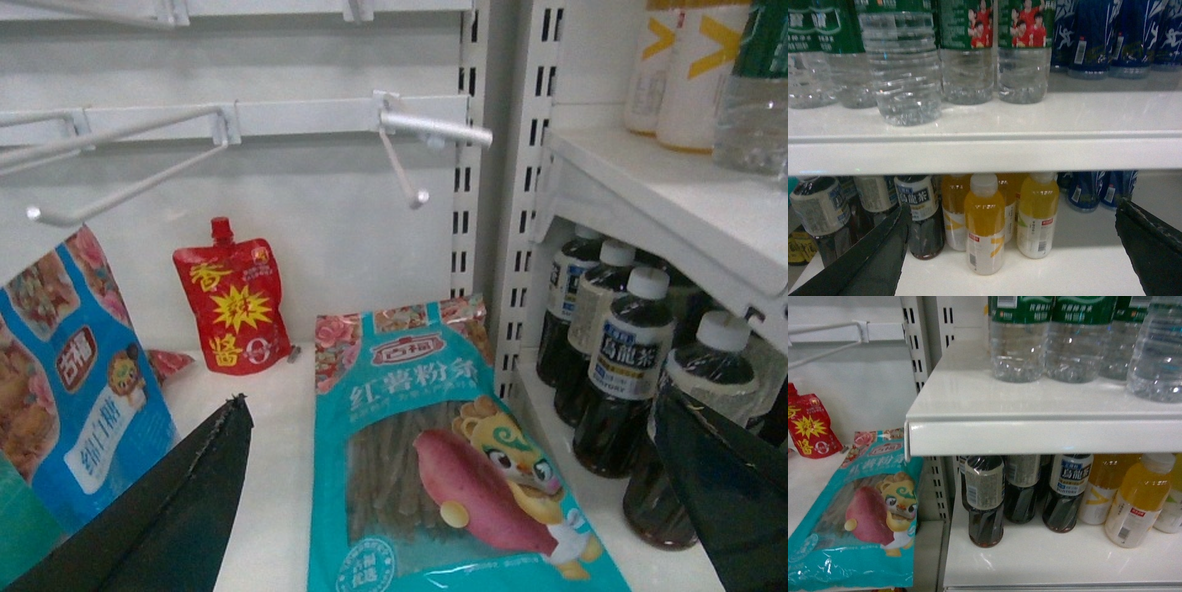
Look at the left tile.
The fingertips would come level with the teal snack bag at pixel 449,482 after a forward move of 6.7 inches.
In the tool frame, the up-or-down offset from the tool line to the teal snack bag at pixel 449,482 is 8.7 inches down.
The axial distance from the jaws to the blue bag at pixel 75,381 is 6.4 inches.
